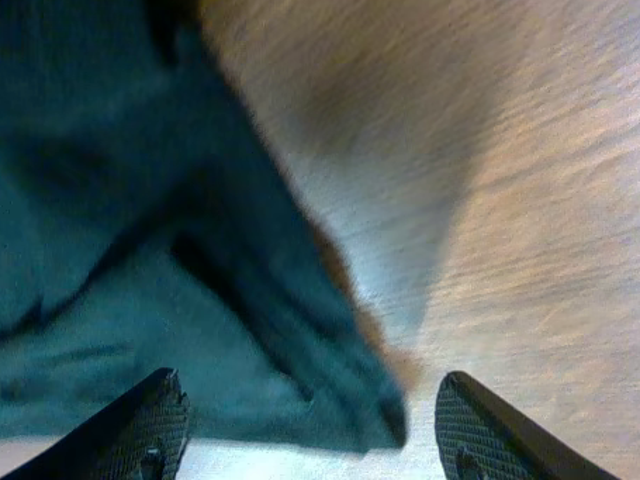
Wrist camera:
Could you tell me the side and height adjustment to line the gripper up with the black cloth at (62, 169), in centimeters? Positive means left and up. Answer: [6.4, 3.6]
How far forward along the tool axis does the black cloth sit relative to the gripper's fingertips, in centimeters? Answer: 4.0
